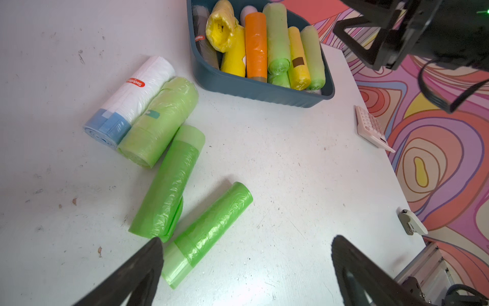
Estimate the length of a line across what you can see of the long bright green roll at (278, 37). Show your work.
Real size ~ 4.6 cm
Endpoints: (267, 39), (288, 37)
Size in the image = sqrt((288 - 267)**2 + (39 - 37)**2) = 21 px
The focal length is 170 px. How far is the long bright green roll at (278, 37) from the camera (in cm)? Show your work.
Distance = focal length * real size / size in the image = 170 * 4.6 / 21 = 37.2 cm
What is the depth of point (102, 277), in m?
0.20
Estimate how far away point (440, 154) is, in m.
0.52
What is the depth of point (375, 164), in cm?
53.6
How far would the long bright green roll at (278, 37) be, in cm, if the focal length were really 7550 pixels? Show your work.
Distance = focal length * real size / size in the image = 7550 * 4.6 / 21 = 1653.8 cm
